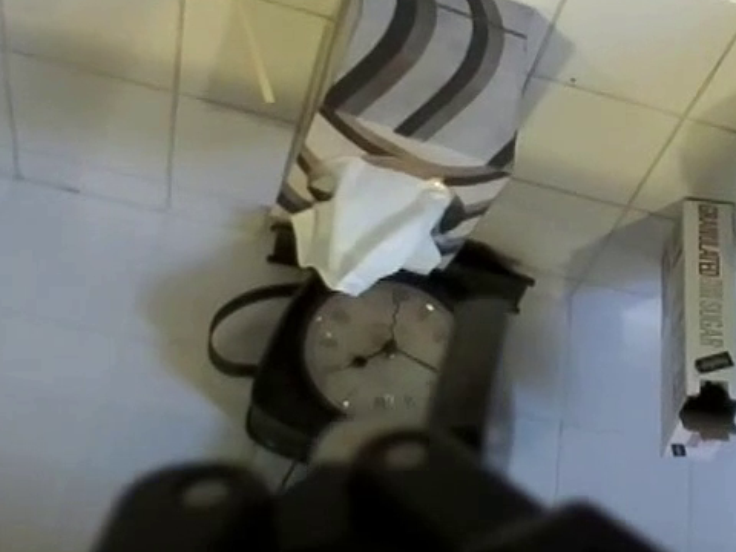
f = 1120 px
Input: Compute the depth of the spot at 295,224 in camera coordinates. [millimeters] Leave out the unit.
Output: 678
Input: What distance is there between the spot at 190,266 and the spot at 577,11 (millimeters)? Leave out the unit.
Output: 391
Input: Which lies at the greater depth: the spot at 434,203 or the spot at 289,135?
Output: spot at 289,135
Input: Estimate, in the real 3D scene, the distance from the spot at 374,48 to the spot at 295,224. [millimeters] Leave out the unit.
Output: 114
